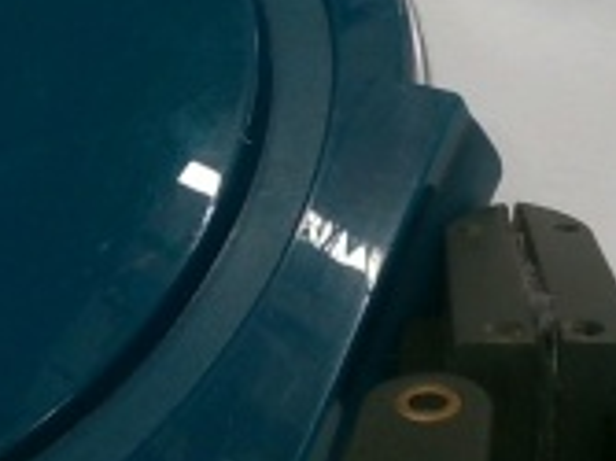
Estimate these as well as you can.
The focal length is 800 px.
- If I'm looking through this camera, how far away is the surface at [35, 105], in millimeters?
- about 127 millimeters
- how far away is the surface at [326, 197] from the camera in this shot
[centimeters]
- about 9.5 centimeters
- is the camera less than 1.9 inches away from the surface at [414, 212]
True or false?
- false
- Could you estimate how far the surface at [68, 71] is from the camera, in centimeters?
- about 12.8 centimeters
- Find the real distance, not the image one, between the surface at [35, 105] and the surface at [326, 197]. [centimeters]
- about 5.5 centimeters
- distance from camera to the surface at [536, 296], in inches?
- about 3.3 inches
